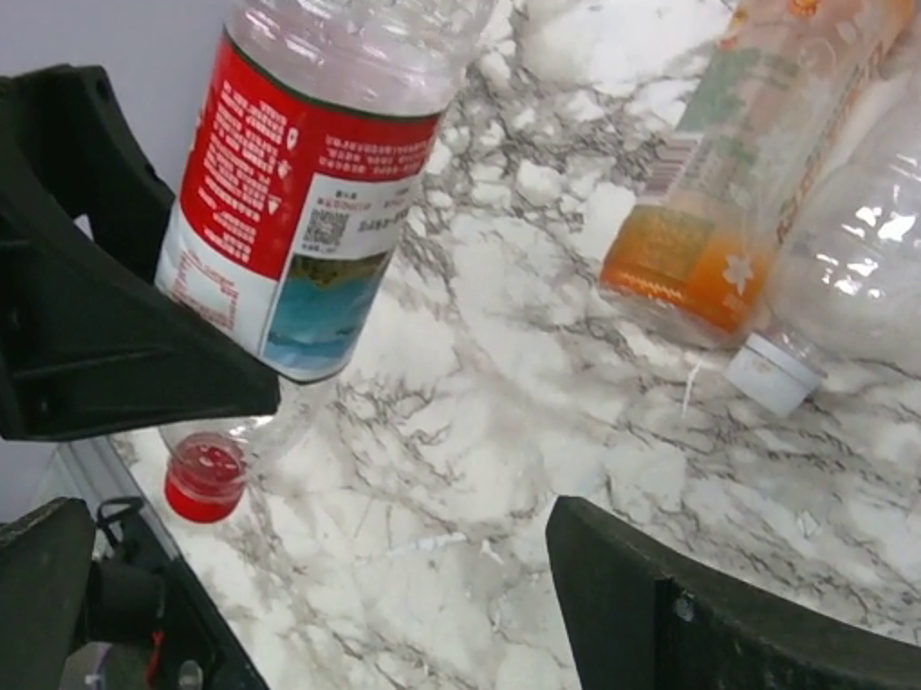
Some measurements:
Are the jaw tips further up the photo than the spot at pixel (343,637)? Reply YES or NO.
YES

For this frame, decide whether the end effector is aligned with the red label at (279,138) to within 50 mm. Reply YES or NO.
YES

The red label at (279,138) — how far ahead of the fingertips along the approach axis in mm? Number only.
90

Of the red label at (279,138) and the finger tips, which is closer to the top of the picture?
the red label at (279,138)

